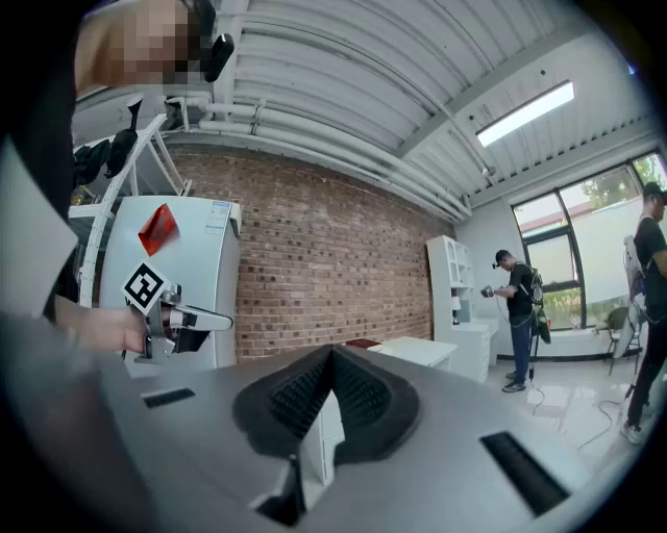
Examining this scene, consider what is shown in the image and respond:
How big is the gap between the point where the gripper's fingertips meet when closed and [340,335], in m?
1.256

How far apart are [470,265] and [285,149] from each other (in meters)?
3.061

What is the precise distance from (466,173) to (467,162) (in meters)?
0.241

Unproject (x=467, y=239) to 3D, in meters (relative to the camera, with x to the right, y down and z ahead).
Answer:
(2.479, -0.530, 2.432)

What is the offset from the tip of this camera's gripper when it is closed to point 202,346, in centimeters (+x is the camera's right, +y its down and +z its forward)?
(-42.8, 20.3, 28.2)

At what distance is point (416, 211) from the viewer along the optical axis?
212.2 centimetres

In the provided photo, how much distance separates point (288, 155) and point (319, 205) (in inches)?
25.36

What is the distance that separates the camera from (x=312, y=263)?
49.54 inches

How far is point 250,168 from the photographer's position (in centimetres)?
115.5

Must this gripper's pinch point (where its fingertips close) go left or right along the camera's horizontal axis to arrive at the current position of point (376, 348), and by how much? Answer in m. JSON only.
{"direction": "right", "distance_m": 0.280}

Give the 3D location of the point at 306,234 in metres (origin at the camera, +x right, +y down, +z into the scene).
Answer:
(-0.244, -0.278, 1.283)

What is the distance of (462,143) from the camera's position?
4.342 feet

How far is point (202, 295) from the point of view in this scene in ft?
1.374

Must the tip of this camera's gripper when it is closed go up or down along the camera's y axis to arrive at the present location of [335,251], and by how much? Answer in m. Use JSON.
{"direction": "up", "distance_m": 0.199}

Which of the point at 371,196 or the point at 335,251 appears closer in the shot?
the point at 335,251

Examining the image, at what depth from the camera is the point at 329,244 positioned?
136.4 centimetres

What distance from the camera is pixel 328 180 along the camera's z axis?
149.9 centimetres

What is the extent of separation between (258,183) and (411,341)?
2.004 m

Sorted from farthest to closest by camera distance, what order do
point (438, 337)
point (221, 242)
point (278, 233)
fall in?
point (438, 337) > point (278, 233) > point (221, 242)

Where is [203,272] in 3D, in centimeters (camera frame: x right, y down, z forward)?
(-44.1, 1.4, 43.2)

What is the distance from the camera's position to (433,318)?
1861 mm

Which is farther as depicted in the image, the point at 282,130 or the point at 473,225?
the point at 473,225

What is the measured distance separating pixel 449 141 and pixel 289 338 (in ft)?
8.900

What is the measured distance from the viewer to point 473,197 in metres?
2.222

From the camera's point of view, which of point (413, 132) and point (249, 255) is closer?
point (249, 255)

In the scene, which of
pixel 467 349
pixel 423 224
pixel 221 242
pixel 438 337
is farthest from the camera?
pixel 423 224

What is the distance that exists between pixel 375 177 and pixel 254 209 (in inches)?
51.72
